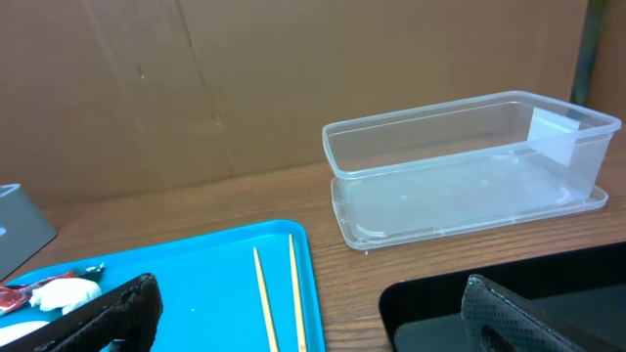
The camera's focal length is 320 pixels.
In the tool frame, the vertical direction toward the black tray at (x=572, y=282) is down.
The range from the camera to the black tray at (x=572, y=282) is 0.275 meters.
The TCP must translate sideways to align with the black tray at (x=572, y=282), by 0.229 meters to the right.
